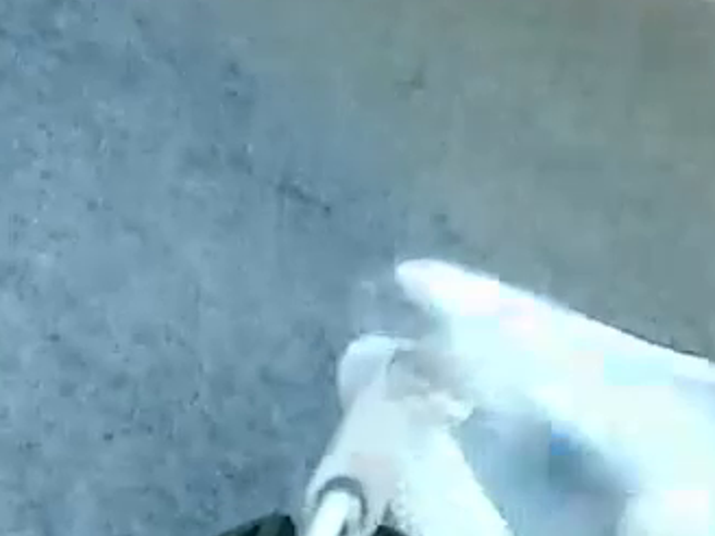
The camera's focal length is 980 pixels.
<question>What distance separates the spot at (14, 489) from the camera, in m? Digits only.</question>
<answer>0.222</answer>
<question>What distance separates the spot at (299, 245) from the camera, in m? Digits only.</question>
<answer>0.306</answer>
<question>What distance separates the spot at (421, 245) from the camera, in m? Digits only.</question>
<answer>0.317</answer>
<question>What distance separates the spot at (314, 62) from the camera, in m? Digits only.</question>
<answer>0.387</answer>
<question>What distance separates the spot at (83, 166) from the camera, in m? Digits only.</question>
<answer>0.312</answer>
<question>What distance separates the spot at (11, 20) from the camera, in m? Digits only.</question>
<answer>0.366</answer>
